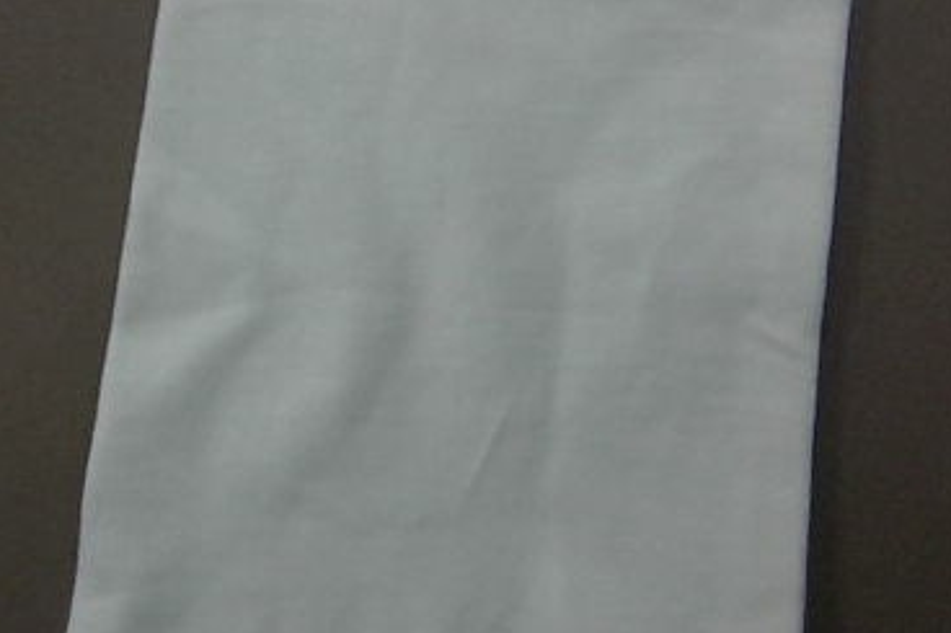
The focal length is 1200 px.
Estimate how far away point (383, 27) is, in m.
0.22
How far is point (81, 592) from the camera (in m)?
0.20
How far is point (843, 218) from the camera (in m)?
0.20
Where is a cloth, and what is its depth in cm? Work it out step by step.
Pixel: (450, 471)
Endpoints: (144, 136), (832, 191)
Size in the image = sqrt((832 - 144)^2 + (191 - 136)^2) = 690 px
Physical size: about 12.1 cm
Depth = focal length * physical size / size in the image = 1200 * 12.1 / 690 = 21.0 cm
